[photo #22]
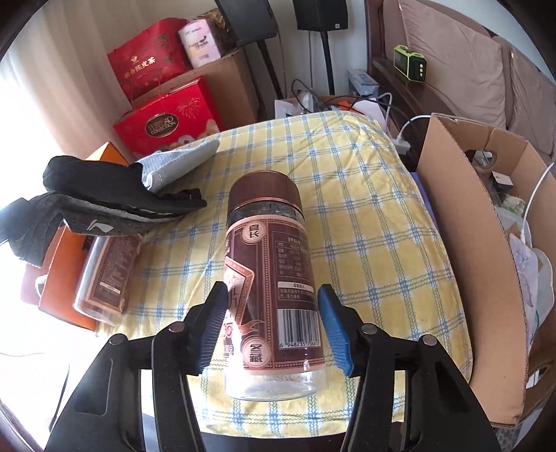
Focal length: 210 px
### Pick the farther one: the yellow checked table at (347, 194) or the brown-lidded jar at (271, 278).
The yellow checked table

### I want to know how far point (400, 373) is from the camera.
Around 11.1 centimetres

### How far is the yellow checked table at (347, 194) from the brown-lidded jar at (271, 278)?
Around 13.8 centimetres

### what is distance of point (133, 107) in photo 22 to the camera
Around 49.7 centimetres

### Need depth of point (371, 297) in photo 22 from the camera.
Around 15.2 centimetres

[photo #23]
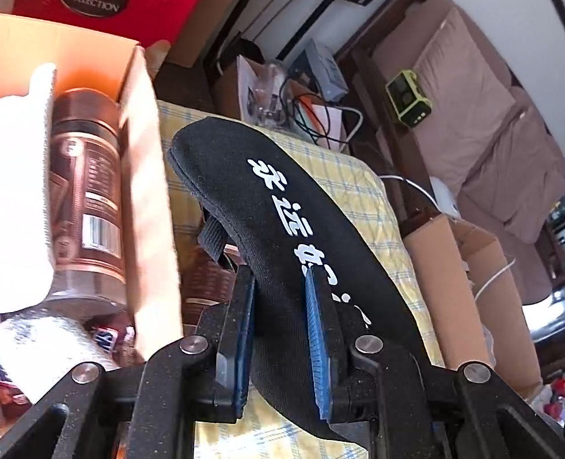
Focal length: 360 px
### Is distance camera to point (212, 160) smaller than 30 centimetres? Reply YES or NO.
YES

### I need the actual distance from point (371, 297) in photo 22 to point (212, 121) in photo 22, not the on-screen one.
Around 57.8 centimetres

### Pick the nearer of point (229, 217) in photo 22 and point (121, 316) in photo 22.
Point (229, 217) in photo 22

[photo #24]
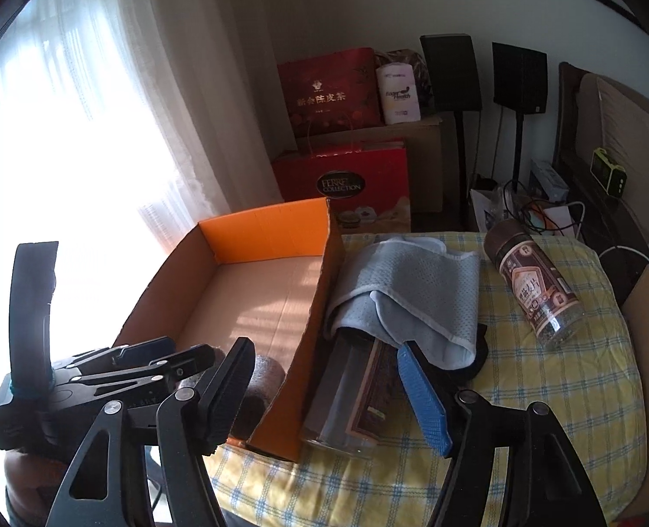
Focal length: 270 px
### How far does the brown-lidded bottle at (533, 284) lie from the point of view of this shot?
Around 21.1 centimetres

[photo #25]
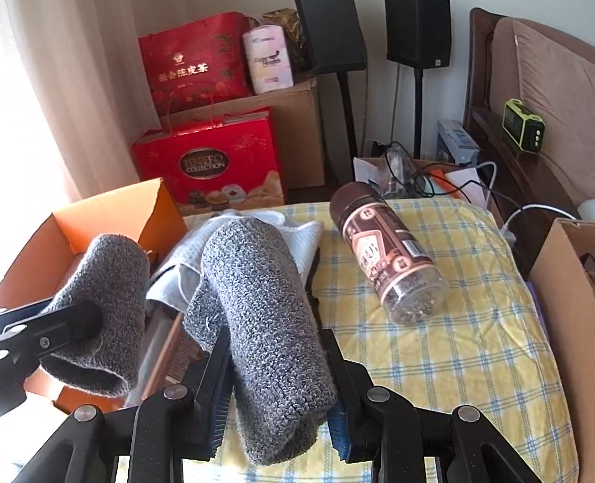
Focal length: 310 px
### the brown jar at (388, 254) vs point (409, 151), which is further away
Point (409, 151)

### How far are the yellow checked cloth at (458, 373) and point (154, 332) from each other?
Around 26.3 centimetres

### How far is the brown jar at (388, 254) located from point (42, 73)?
Around 52.7 centimetres

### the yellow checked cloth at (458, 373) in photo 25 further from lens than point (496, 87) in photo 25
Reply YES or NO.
NO

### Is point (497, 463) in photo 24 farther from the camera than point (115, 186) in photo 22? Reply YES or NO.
YES

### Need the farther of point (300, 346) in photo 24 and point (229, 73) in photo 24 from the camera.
Point (229, 73) in photo 24

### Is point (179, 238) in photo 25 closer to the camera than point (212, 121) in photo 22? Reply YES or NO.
YES

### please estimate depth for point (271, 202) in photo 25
Around 69.6 centimetres

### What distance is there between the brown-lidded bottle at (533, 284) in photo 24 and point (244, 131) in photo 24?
Around 49.1 centimetres

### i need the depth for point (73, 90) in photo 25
Around 35.0 centimetres

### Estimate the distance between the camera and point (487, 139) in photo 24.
Around 75.1 centimetres

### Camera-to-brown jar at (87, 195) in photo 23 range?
Around 19.2 centimetres

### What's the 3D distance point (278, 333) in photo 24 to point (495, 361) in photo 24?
Around 24.8 centimetres

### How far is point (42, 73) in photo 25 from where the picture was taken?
Around 28.3 centimetres

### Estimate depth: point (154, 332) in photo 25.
Around 22.7 centimetres

